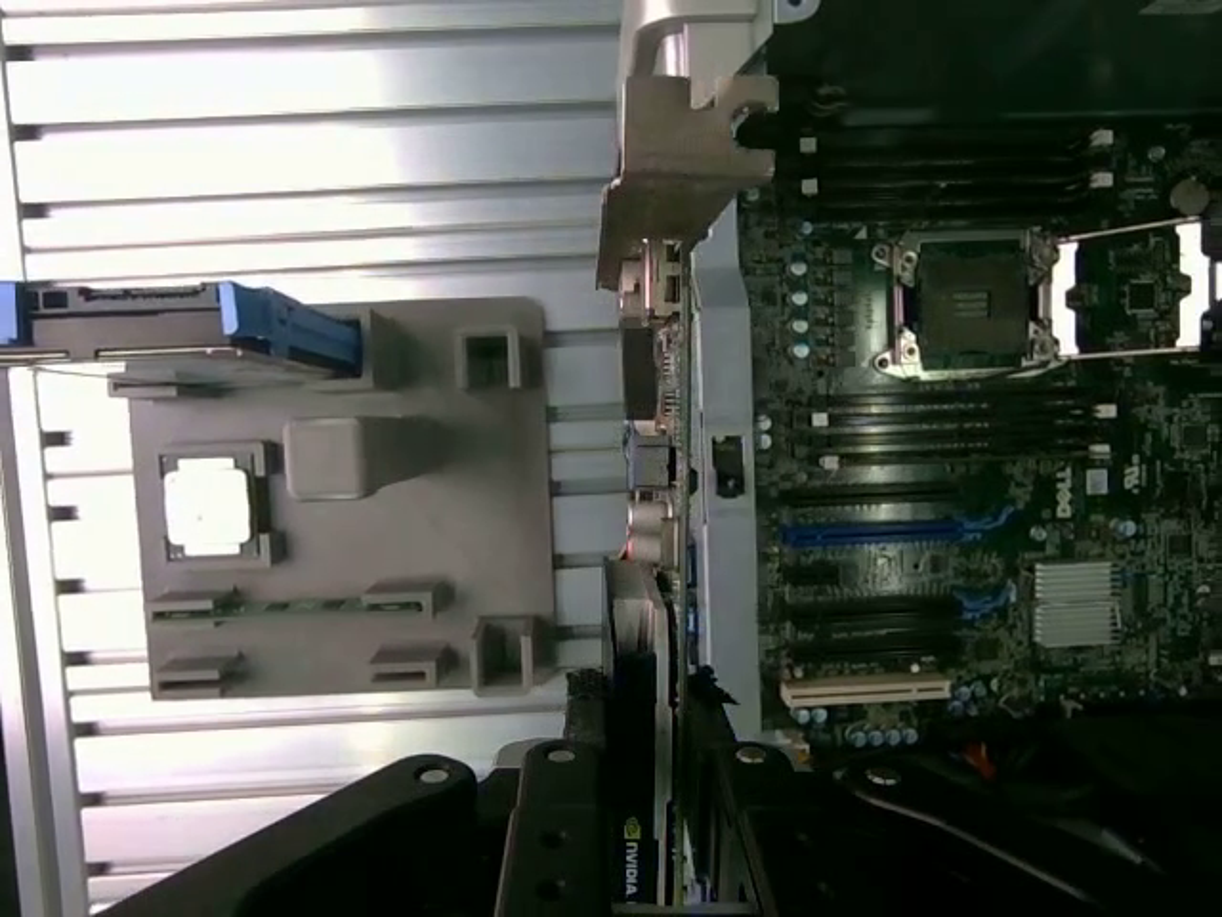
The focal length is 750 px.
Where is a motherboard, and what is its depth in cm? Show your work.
Location: (986, 371)
Endpoints: (979, 132), (987, 714)
Size in pixels = √((987 - 979)² + (714 - 132)²) = 582 px
Actual size ≈ 30.4 cm
Distance from the camera = focal length · actual size / size in pixels = 750 · 30.4 / 582 = 39.2 cm
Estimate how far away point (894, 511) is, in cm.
39.1
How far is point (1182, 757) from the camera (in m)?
0.338
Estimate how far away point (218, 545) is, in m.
0.383
